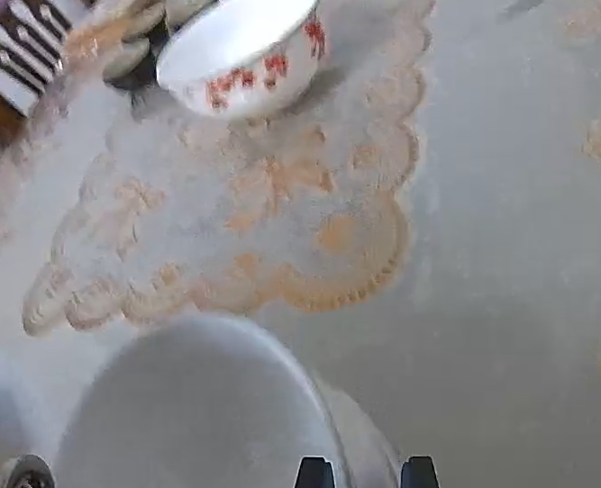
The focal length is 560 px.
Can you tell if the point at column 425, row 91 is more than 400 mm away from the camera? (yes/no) No.
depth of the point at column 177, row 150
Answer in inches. 16.5 in.
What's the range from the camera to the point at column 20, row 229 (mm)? 485 mm.
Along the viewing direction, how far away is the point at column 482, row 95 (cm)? 31.0 cm.
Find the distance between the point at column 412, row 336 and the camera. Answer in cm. 23.4 cm.
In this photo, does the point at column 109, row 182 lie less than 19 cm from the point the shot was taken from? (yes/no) No.
